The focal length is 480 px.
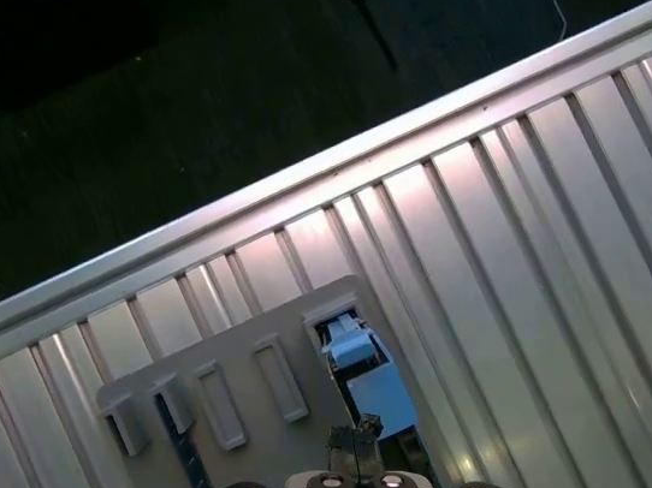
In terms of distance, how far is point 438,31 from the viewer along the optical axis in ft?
3.91

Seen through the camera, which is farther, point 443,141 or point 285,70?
point 285,70

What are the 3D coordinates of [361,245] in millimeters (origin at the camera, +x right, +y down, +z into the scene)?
(26, 1, 347)

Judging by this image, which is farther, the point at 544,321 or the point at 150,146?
the point at 150,146

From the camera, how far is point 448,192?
35.0cm

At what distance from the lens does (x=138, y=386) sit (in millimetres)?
332

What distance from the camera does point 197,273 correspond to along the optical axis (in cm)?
34.4

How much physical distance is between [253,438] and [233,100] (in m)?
0.99

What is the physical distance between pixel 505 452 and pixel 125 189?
3.483 ft

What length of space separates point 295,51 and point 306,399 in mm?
1034

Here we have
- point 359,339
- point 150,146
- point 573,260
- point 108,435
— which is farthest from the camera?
point 150,146

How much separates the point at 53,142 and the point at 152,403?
1059 mm

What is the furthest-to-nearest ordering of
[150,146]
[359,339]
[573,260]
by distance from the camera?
[150,146], [573,260], [359,339]

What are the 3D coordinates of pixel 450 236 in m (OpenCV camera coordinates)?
(0.091, -0.006, 0.348)

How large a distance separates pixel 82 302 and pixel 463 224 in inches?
11.16

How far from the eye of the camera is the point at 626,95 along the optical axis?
35.5 centimetres

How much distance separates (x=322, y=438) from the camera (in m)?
0.33

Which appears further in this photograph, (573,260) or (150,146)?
(150,146)

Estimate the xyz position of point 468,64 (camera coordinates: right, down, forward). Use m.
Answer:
(0.356, -0.448, 1.188)

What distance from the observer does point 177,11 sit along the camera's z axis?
46.46 inches

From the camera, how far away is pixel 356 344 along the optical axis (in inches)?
7.47

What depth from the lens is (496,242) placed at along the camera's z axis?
0.35 m

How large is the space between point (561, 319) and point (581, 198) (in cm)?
9.0
